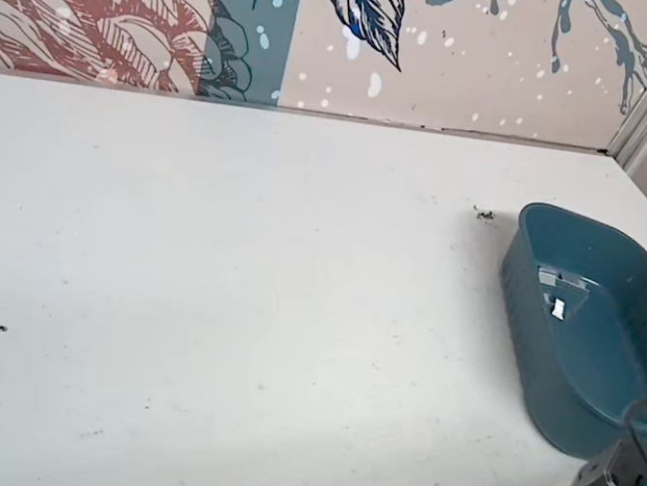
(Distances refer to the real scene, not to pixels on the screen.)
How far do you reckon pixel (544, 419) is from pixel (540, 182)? 15.0 inches
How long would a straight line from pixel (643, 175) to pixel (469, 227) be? 17.8 inches
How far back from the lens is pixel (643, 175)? 37.3 inches
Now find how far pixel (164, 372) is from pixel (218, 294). 3.0 inches
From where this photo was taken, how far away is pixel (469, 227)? 26.3 inches
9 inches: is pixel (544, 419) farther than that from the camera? yes
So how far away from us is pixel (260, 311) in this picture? 19.6 inches
